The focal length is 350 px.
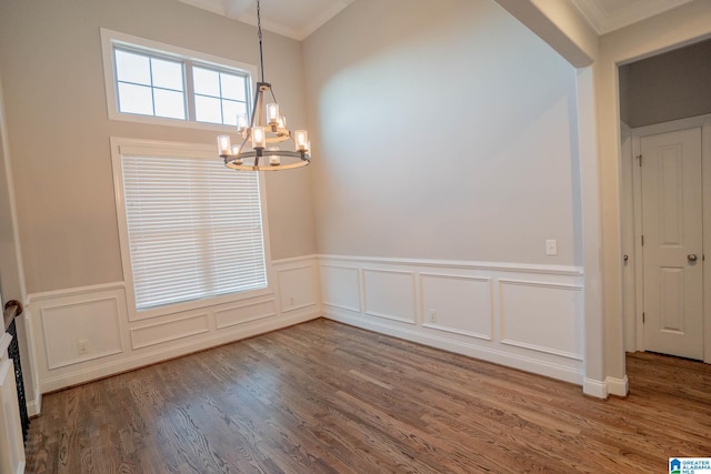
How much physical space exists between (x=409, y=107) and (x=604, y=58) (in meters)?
1.75

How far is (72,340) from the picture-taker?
3381 mm

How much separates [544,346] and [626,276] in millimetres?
1278

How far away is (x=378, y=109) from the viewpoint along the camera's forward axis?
412 centimetres

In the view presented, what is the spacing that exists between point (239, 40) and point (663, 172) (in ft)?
16.1

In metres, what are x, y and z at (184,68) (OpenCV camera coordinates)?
(-2.02, -2.00, 4.13)

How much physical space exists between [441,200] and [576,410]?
81.5 inches

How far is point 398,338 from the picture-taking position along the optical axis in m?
4.15

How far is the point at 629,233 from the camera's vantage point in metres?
3.45

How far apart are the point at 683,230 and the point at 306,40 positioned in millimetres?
4978

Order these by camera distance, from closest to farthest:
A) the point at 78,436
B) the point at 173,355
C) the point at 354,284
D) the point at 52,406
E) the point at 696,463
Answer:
the point at 696,463 → the point at 78,436 → the point at 52,406 → the point at 173,355 → the point at 354,284

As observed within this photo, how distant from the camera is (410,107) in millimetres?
3773

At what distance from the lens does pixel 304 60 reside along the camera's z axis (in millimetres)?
5094

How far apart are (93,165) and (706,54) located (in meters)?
5.62

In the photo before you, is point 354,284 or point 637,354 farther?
point 354,284

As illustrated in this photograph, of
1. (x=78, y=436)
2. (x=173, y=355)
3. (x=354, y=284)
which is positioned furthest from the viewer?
(x=354, y=284)

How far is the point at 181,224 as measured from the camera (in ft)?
13.3

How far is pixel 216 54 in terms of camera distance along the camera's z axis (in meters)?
4.28

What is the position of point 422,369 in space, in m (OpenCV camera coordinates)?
(0.64, 1.25, 3.29)

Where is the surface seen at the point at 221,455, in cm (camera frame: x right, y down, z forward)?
(-85, 140, 222)

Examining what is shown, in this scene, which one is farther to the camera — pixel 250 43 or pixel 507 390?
pixel 250 43

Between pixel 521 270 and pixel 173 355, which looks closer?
pixel 521 270

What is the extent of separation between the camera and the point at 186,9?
4059 mm
